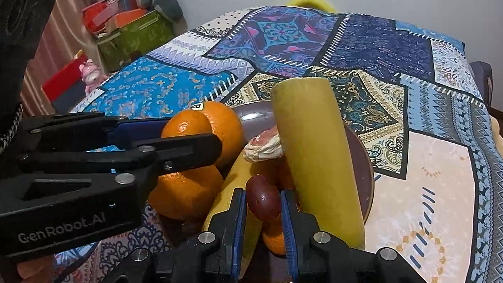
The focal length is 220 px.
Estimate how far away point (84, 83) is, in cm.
73.3
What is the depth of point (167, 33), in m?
1.363
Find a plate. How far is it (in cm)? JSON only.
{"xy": [267, 272], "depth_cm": 13.4}
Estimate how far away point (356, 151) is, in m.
0.185
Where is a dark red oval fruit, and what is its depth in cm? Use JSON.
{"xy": [262, 195], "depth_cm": 11.9}
